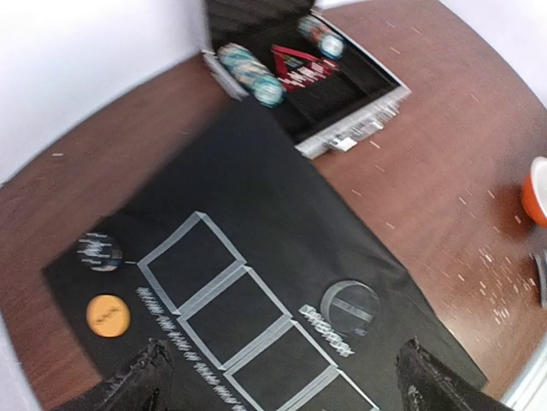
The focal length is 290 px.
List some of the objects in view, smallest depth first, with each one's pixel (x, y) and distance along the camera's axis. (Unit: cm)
- orange disc: [108, 316]; 27.5 cm
- black mat: [238, 233]; 30.9 cm
- teal cylindrical container: [246, 68]; 33.8 cm
- open black case: [339, 110]; 36.1 cm
- red triangular object: [296, 69]; 37.4 cm
- teal cylindrical container: [329, 43]; 38.1 cm

